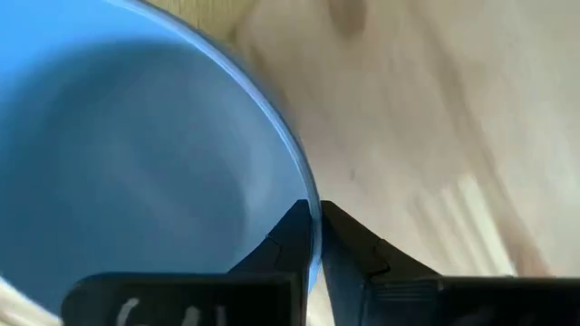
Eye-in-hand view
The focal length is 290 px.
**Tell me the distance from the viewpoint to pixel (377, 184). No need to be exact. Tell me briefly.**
I'd estimate 16cm.

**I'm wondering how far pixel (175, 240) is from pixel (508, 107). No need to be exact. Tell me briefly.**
Best guess: 18cm.

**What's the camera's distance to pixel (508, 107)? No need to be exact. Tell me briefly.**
The camera is 14cm from pixel (508, 107).

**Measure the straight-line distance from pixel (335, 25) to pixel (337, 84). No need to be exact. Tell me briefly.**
Best guess: 3cm.

